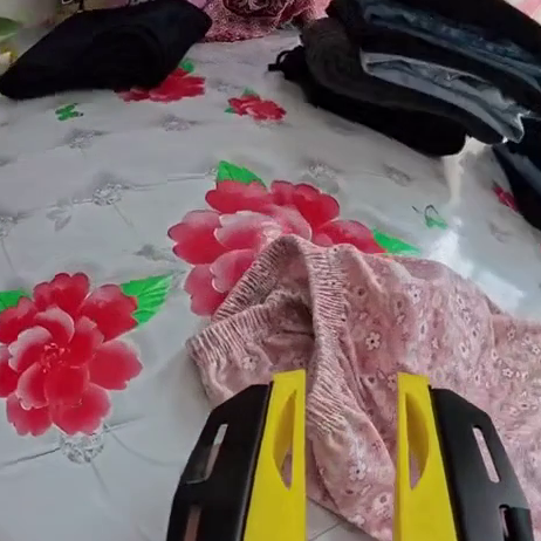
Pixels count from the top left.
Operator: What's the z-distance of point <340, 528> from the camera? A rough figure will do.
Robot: About 7 inches.
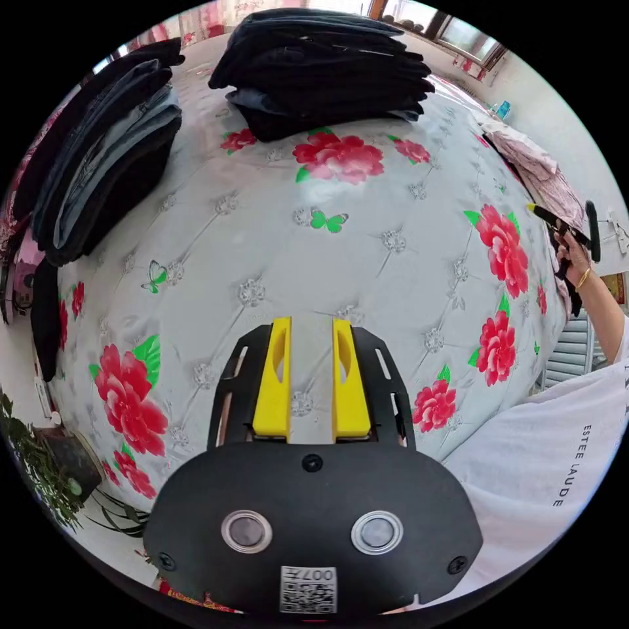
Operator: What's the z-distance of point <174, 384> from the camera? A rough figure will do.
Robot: About 8 inches.
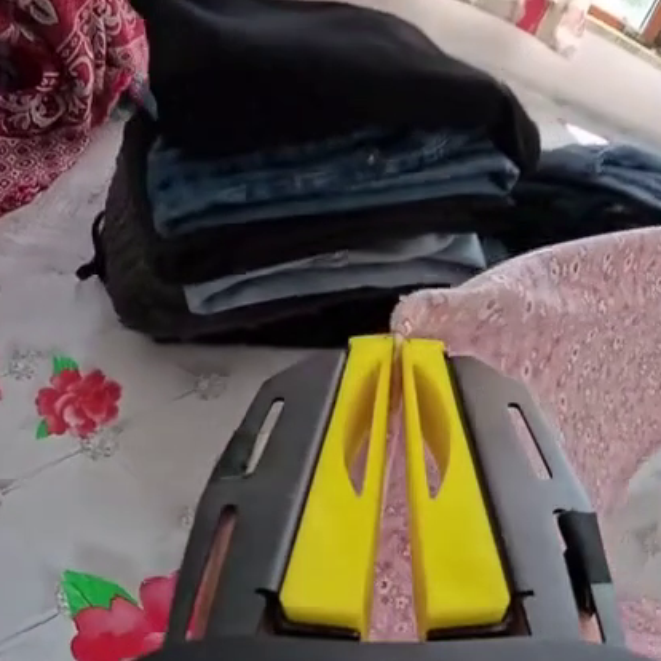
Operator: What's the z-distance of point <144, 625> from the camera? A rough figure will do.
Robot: About 12 inches.
